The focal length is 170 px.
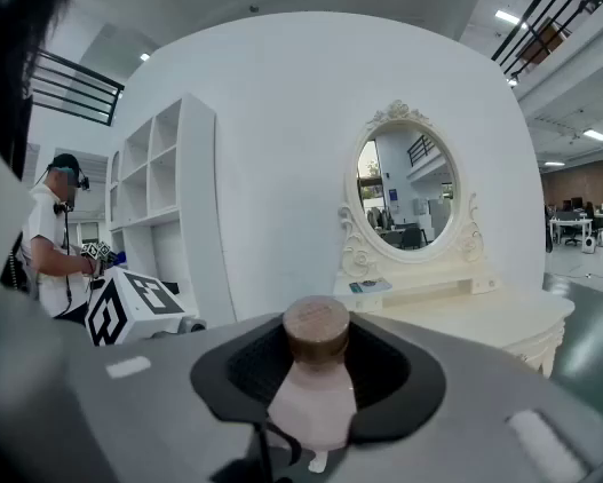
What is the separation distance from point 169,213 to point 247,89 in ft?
2.664

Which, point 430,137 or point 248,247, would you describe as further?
point 248,247

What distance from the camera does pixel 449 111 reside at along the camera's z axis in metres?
0.485

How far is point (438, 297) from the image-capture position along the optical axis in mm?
548

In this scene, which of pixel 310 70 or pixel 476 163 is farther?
pixel 310 70

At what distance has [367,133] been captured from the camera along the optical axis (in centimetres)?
60.2

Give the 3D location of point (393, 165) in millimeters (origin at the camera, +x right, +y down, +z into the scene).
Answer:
(394, -329, 643)

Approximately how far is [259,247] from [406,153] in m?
0.828

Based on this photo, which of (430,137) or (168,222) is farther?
(168,222)

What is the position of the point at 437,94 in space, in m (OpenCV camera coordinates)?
(0.613, -0.671, 0.485)

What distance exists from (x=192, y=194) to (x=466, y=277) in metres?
1.226

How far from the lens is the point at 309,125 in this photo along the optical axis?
707mm

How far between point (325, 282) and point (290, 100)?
920mm

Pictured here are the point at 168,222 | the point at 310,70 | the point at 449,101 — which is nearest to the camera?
the point at 449,101

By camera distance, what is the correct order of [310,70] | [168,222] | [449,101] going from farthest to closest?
[168,222]
[310,70]
[449,101]

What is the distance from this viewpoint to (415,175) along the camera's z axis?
628 millimetres

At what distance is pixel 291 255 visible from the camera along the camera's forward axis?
0.818 m

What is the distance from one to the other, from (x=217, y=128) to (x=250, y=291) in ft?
3.172

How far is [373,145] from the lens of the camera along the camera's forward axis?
64.0 cm

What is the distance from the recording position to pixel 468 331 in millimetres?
337

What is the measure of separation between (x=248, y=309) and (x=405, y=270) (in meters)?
0.830

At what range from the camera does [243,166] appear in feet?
2.773

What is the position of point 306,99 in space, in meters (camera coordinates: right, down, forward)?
(0.008, -0.698, 0.692)
